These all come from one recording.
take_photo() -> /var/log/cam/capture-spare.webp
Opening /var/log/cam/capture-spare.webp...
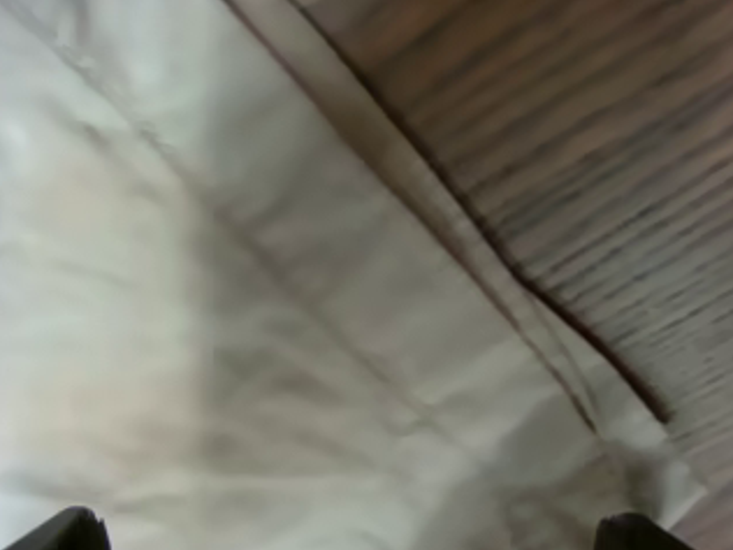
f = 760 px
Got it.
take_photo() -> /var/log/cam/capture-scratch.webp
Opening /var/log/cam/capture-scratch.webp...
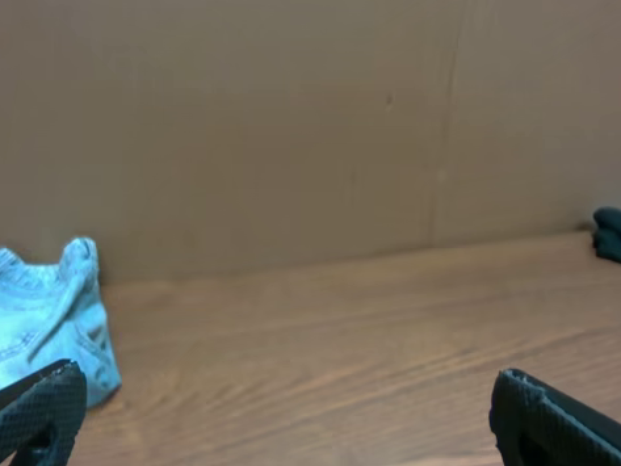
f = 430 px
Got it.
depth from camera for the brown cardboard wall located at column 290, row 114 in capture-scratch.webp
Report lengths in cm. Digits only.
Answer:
57.3
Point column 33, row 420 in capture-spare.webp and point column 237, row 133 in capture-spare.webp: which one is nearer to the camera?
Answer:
point column 237, row 133 in capture-spare.webp
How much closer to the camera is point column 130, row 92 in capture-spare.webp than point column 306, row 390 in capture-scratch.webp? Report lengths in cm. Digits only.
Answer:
26.9
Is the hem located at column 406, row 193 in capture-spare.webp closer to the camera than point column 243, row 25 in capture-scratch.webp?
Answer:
Yes
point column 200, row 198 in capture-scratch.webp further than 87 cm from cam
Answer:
No
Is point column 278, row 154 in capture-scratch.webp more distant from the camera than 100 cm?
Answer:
No
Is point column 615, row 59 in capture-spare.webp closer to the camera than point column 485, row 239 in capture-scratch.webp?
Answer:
Yes
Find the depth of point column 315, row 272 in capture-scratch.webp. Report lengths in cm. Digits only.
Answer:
65.2
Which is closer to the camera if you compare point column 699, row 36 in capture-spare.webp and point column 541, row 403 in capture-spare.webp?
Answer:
point column 699, row 36 in capture-spare.webp
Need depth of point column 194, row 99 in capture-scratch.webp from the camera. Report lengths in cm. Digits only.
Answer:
53.3
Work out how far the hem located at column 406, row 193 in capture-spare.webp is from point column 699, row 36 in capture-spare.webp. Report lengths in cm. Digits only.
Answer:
6.3
